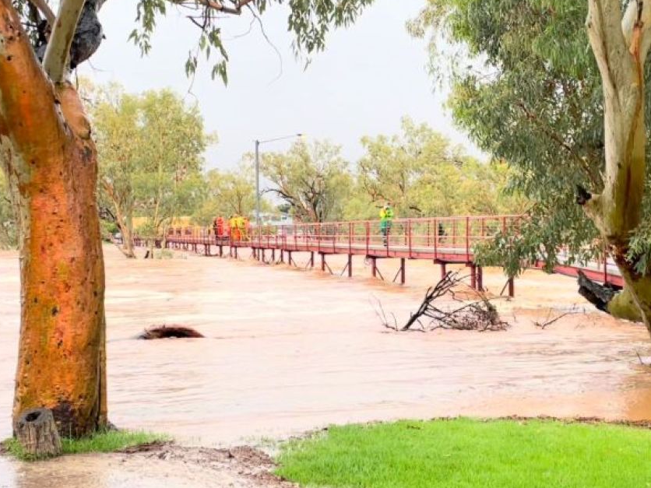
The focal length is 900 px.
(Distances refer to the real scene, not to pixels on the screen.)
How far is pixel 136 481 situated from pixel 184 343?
10.0 metres

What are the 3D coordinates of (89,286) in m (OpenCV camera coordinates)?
(-1.74, 0.31, 6.70)

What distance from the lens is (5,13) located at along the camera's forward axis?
20.7 feet

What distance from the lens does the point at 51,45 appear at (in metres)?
6.78

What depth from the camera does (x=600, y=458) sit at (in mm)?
5501

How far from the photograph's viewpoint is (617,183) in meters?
9.21

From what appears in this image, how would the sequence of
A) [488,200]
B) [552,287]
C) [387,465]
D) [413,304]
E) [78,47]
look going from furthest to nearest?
1. [488,200]
2. [552,287]
3. [413,304]
4. [78,47]
5. [387,465]

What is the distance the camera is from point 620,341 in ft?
48.9

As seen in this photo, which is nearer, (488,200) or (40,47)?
(40,47)

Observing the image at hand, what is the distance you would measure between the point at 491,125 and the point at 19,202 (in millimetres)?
6741

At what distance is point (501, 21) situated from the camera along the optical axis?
11.6m

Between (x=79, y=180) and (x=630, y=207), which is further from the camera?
(x=630, y=207)

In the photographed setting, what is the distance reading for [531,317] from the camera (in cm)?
1886

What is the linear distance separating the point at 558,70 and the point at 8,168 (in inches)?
283

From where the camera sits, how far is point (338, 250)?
35.0 meters

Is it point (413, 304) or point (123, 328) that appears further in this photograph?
point (413, 304)

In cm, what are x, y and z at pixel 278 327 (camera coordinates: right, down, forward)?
(-93, 165, 1782)

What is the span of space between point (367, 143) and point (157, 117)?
47.1ft

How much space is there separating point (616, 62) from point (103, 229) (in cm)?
6898

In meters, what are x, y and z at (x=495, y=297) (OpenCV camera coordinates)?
(4.51, 1.42, 23.56)

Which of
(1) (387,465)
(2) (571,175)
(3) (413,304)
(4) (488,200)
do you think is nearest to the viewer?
(1) (387,465)

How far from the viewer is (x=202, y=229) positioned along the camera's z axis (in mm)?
64553

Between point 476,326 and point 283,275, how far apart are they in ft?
67.5
